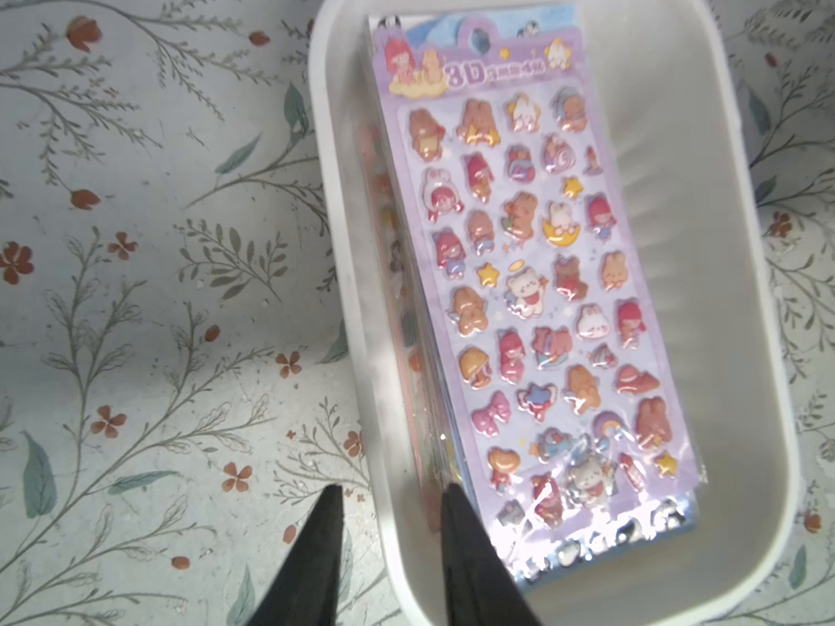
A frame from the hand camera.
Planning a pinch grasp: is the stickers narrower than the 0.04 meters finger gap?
No
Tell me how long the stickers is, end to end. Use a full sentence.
The overall length of the stickers works out to 0.208 meters.
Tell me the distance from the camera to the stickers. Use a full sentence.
The estimated depth of the stickers from the camera is 0.148 meters.
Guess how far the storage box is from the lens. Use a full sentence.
From the viewpoint of this photo, the storage box is 0.156 meters away.
